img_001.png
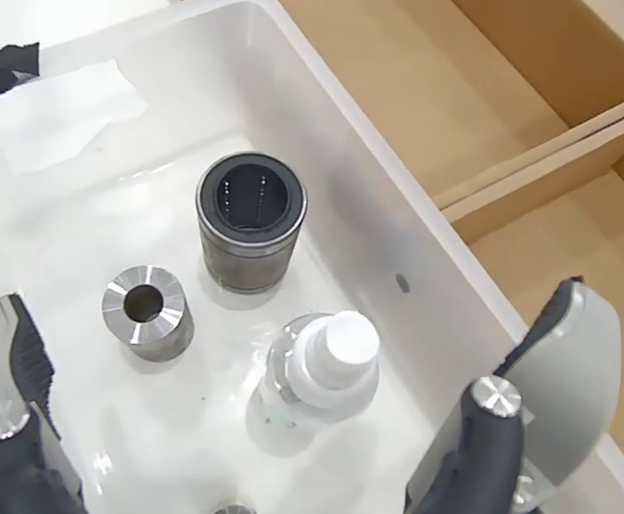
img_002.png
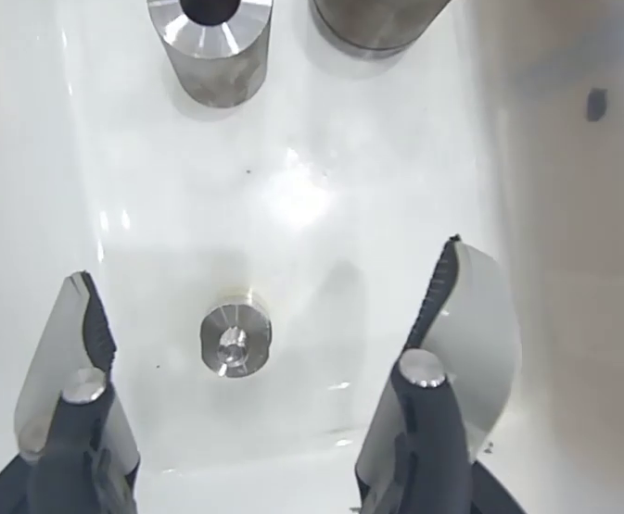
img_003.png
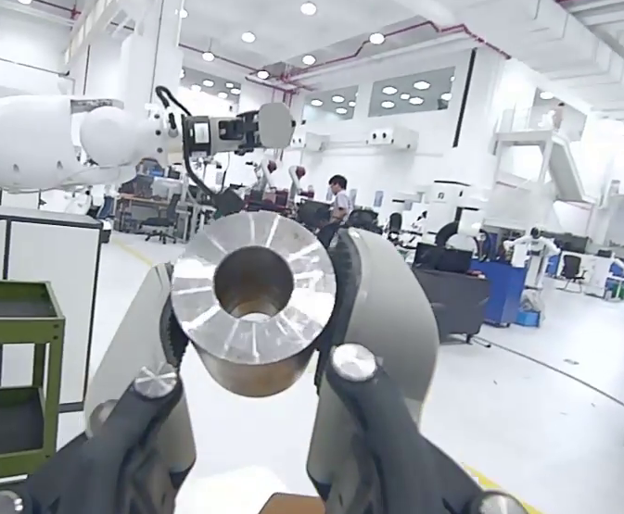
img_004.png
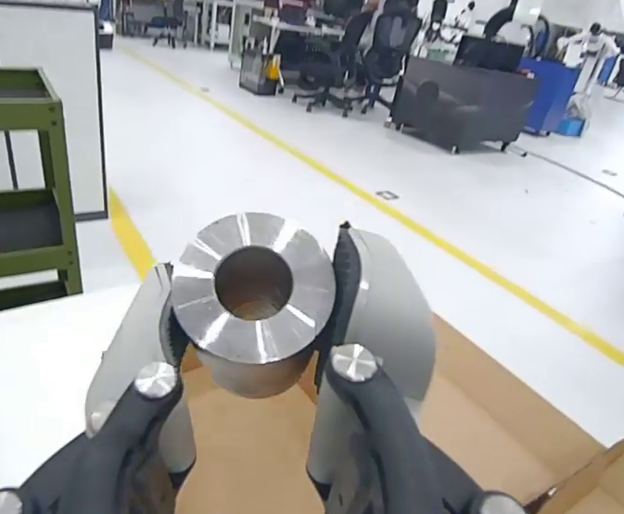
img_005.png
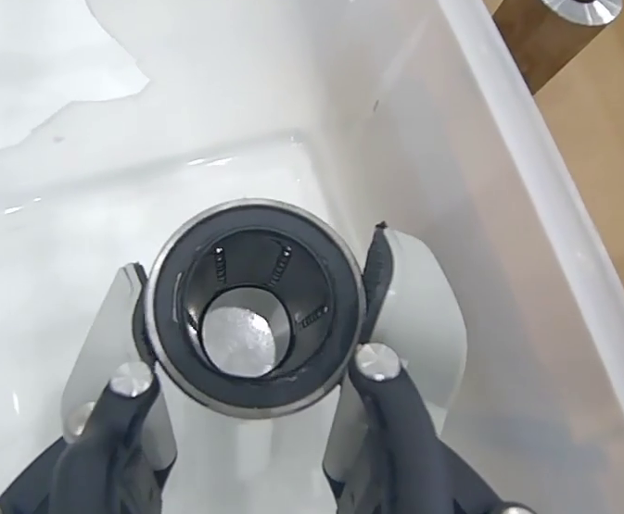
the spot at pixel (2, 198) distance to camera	161 mm.
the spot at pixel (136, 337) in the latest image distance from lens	97 mm.
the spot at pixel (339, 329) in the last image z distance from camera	103 mm.
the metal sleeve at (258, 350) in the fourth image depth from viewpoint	100 mm.
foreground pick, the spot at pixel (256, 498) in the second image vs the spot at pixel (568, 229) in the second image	The spot at pixel (568, 229) in the second image.
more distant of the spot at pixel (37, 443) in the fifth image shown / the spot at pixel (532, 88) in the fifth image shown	The spot at pixel (532, 88) in the fifth image shown.
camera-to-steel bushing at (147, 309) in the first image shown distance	208 mm.
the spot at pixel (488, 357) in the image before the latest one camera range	590 mm.
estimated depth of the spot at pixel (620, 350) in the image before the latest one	1665 mm.
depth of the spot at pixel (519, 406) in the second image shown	196 mm.
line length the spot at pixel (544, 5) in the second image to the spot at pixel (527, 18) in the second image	9 mm.
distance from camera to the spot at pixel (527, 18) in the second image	162 mm.
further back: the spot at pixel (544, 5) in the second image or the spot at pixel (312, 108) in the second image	The spot at pixel (312, 108) in the second image.
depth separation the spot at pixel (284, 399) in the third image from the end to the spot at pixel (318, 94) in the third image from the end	4468 mm.
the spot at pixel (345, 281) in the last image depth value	108 mm.
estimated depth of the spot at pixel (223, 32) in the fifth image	126 mm.
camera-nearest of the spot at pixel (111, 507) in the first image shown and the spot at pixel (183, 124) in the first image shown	The spot at pixel (111, 507) in the first image shown.
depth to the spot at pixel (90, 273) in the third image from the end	1842 mm.
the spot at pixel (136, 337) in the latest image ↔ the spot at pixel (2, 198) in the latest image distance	111 mm.
